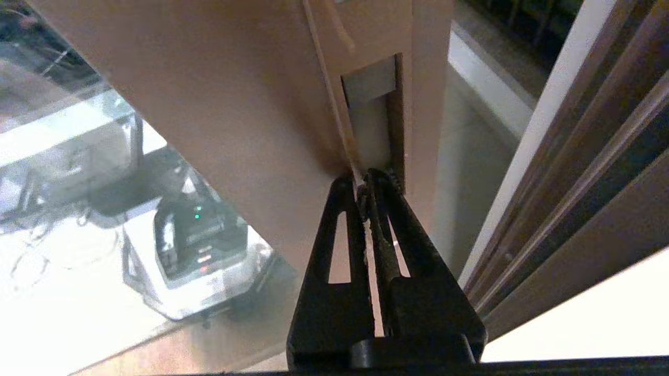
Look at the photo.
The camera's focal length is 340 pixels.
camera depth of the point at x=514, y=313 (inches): 21.1
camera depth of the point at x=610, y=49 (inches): 8.8
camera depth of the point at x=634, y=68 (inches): 8.5
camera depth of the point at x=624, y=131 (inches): 9.6
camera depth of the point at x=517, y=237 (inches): 16.9
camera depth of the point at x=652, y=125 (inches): 8.9
